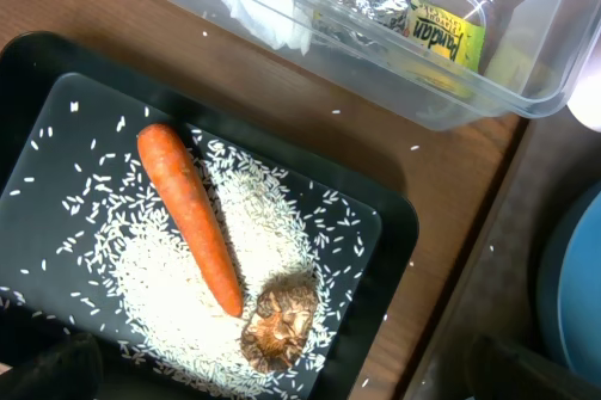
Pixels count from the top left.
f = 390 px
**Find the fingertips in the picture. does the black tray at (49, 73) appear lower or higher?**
higher

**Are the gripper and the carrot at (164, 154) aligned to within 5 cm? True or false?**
false

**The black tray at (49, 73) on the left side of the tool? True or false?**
true

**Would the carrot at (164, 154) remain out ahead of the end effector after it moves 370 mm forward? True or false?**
false

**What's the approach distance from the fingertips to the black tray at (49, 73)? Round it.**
approximately 20 cm

